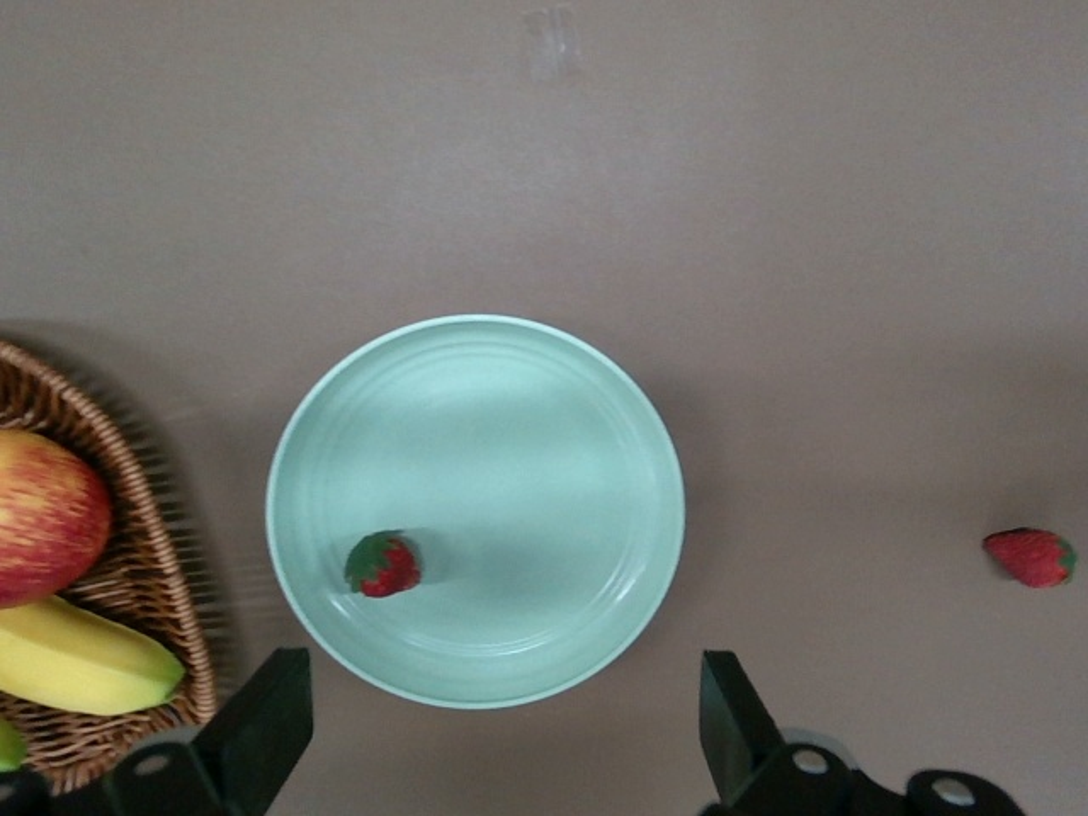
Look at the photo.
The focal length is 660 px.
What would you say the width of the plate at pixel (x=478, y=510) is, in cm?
19.8 cm
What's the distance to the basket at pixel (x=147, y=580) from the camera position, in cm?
31.6 cm
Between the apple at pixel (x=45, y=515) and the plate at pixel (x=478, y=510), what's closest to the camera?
The apple
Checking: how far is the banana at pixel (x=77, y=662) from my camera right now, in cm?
28.9 cm
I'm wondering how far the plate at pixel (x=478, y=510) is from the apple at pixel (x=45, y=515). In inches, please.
7.2 in
